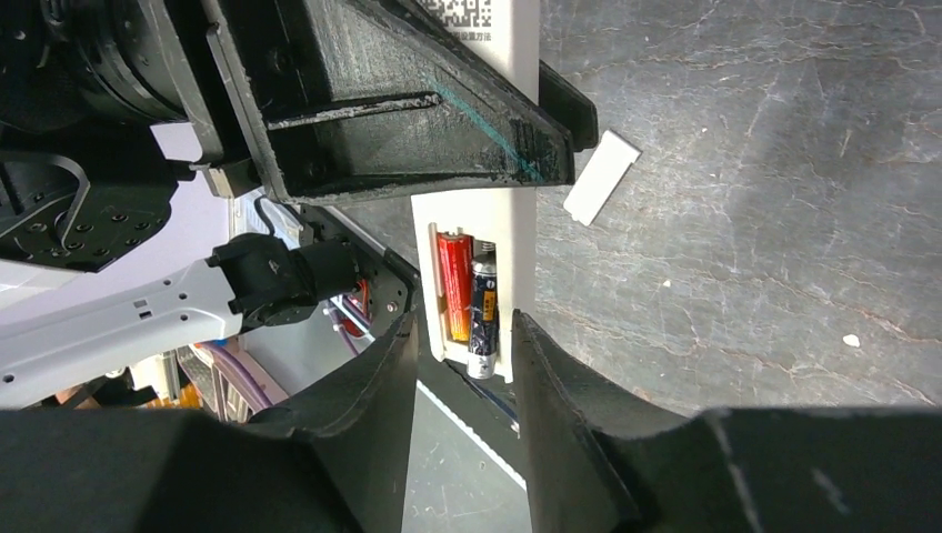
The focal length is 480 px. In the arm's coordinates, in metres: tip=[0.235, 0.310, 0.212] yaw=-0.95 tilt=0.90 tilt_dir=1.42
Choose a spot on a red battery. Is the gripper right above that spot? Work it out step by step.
Red battery: pixel (456, 244)
Spot straight below the gripper: (487, 312)
Gap right in the picture ≈ -0.008 m
Gap up in the picture ≈ 0.023 m
Picture right, in the arm's axes = (cos(yaw), sin(yaw)) = (cos(-0.95), sin(-0.95)) = (0.582, -0.813)
Picture up, in the arm's axes = (-sin(yaw), cos(yaw)) = (0.813, 0.582)
Move = gap right × picture right + gap up × picture up = -0.008 × (0.582, -0.813) + 0.023 × (0.813, 0.582) = (0.014, 0.020) m
Goal = tip + move = (0.235, 0.310) + (0.014, 0.020) = (0.249, 0.330) m
Distance to move = √(0.014² + 0.020²) = 0.024 m
Lined up (within 0.02 m)? 0.024 ≥ 0.02, so no
